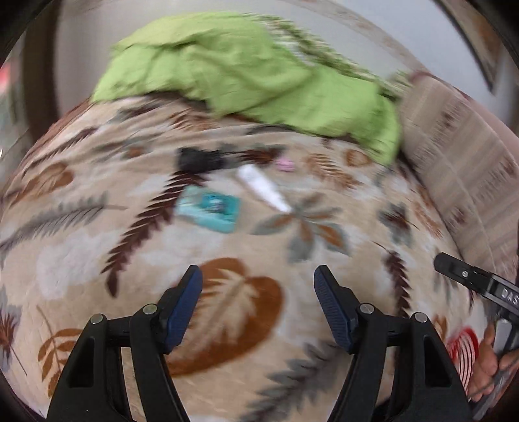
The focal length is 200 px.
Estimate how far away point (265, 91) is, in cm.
45.9
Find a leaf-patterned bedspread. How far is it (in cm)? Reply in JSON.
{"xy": [226, 259], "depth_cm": 22.9}
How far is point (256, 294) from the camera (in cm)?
20.7
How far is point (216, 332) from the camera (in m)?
0.17
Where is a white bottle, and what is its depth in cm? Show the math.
Pixel: (263, 188)
Edge pixels: (240, 166), (290, 211)
Span in pixels = √((290 − 240)² + (211 − 166)²) = 67 px
Real span ≈ 10.8 cm
Depth = focal length × real span / span in pixels = 200 × 10.8 / 67 = 32.2 cm
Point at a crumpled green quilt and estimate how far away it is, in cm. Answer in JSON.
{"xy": [253, 72], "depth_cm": 42.4}
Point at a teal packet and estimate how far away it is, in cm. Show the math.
Pixel: (209, 210)
Edge pixels: (178, 199), (237, 217)
Span in pixels = √((237 − 178)² + (217 − 199)²) = 62 px
Real span ≈ 8.0 cm
Depth = focal length × real span / span in pixels = 200 × 8.0 / 62 = 25.8 cm
